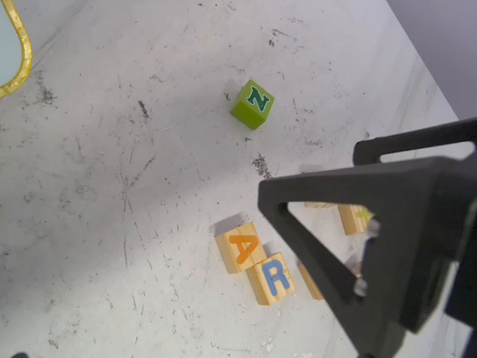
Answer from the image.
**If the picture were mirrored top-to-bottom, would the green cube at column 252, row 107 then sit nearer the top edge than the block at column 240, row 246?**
no

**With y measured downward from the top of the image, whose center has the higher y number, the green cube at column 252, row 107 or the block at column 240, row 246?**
the block

